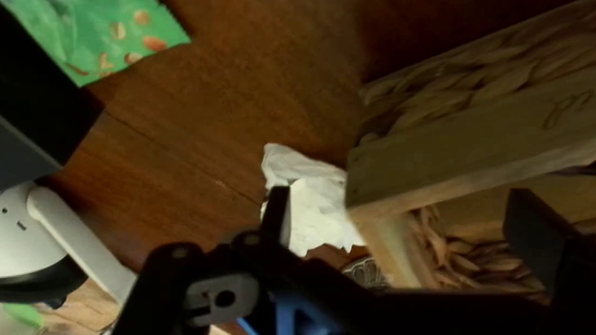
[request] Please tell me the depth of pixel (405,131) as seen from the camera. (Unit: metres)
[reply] 0.196 m.
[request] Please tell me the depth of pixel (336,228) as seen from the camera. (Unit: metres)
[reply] 0.336 m.
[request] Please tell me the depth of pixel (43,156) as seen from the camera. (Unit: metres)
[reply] 0.264 m.
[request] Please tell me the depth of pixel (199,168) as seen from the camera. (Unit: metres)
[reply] 0.352 m.
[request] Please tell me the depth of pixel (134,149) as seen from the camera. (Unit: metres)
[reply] 0.343 m.
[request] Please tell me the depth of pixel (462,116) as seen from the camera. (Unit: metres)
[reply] 0.182 m.
